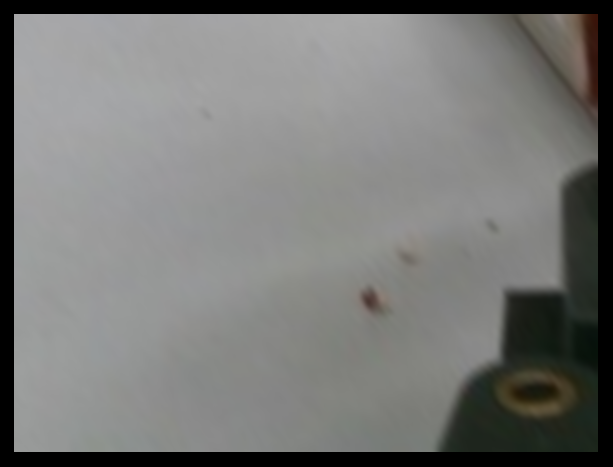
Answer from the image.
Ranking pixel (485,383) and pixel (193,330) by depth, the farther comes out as pixel (193,330).
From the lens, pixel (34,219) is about 0.161 meters away.
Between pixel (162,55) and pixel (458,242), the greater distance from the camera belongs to pixel (162,55).
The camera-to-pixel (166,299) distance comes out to 0.152 meters.
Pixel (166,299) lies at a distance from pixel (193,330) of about 0.007 meters.
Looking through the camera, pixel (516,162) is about 0.172 meters away.
